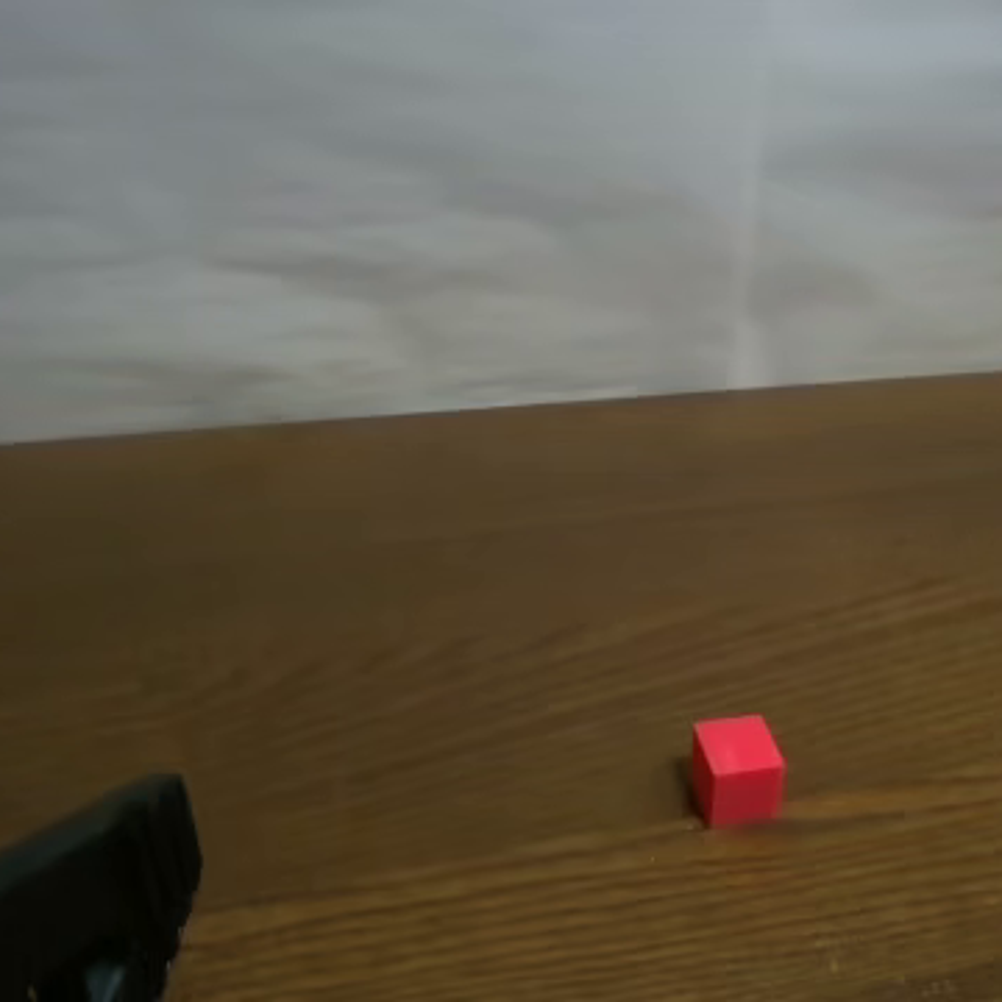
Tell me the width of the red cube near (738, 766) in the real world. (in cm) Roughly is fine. 3
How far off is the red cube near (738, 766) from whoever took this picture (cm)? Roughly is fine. 31
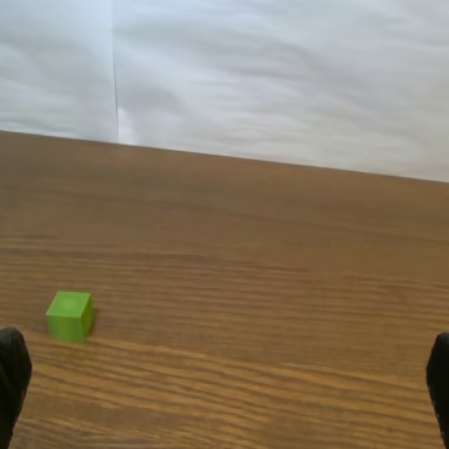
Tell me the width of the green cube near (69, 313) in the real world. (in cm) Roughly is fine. 3
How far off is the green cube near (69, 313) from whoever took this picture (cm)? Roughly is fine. 31
